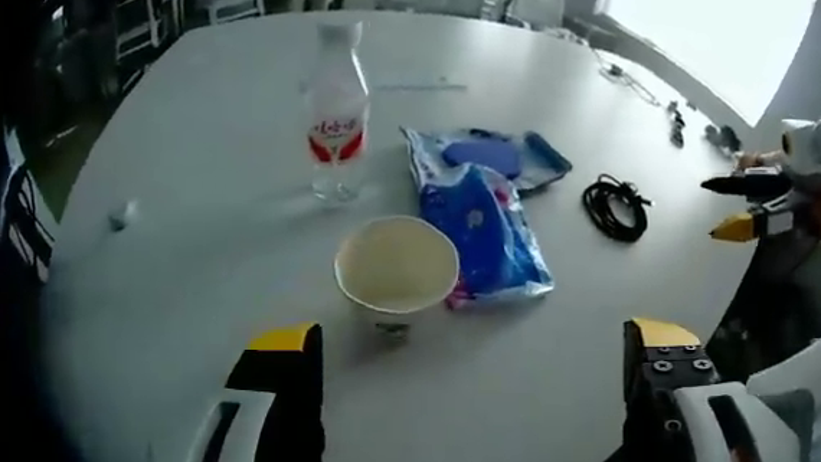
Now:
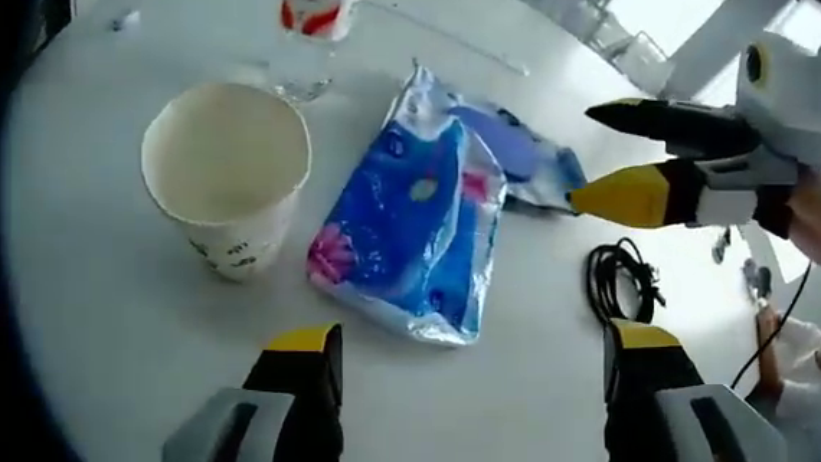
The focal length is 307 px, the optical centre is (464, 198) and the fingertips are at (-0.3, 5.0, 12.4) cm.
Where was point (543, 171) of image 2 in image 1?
[525, 161]
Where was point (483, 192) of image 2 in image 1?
[504, 198]
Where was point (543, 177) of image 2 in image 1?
[527, 165]
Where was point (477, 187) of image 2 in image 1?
[499, 197]
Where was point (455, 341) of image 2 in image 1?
[547, 288]
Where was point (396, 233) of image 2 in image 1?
[480, 251]
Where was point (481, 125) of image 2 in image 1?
[471, 152]
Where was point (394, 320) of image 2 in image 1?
[516, 294]
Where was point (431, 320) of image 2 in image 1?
[530, 285]
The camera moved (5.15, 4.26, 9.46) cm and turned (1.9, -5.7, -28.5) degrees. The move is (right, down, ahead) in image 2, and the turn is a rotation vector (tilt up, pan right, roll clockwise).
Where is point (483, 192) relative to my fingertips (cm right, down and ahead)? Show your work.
In image 1: (504, 198)
Lens distortion: small
Corrected for the turn = (504, 198) rotated by (-1.9, 5.7, 28.5) degrees = (527, 235)
Shift in x = 527 − 483 = 44 px
Pixels from centre = 527 − 464 = 63 px
Depth = (focal length × move right − pixels from centre × move ahead) ÷ shift = (307 × 5.15 − 63 × 9.46) ÷ 44 = (1581.05 − 595.98) ÷ 44 = 985.07 ÷ 44 = 22.4 cm
Right of the camera = (x − centre x) × depth ÷ focal length = (483 − 464) × 22.4 ÷ 307 = 1.4 cm
Down from the camera = (y − centre y) × depth ÷ focal length = (192 − 198) × 22.4 ÷ 307 = -0.4 cm
Offset = (right, down, depth) − fingertips = (1.4, -0.4, 22.4) − (-0.3, 5.0, 12.4) = (1.7, -5.4, 10.0) cm
If I closed now, would that point be between the fingertips? no
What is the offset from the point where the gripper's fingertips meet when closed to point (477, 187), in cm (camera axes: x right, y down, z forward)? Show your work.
In image 1: (499, 197)
Lens distortion: small
Corrected for the turn = (499, 197) rotated by (-1.9, 5.7, 28.5) degrees = (523, 231)
Shift in x = 523 − 477 = 46 px
Pixels from centre = 523 − 464 = 59 px
Depth = (focal length × move right − pixels from centre × move ahead) ÷ shift = (307 × 5.15 − 59 × 9.46) ÷ 46 = (1581.05 − 558.14) ÷ 46 = 1022.91 ÷ 46 = 22.2 cm
Right of the camera = (x − centre x) × depth ÷ focal length = (477 − 464) × 22.2 ÷ 307 = 0.9 cm
Down from the camera = (y − centre y) × depth ÷ focal length = (187 − 198) × 22.2 ÷ 307 = -0.8 cm
Offset = (right, down, depth) − fingertips = (0.9, -0.8, 22.2) − (-0.3, 5.0, 12.4) = (1.2, -5.8, 9.8) cm
If I closed now, would that point be between the fingertips? no
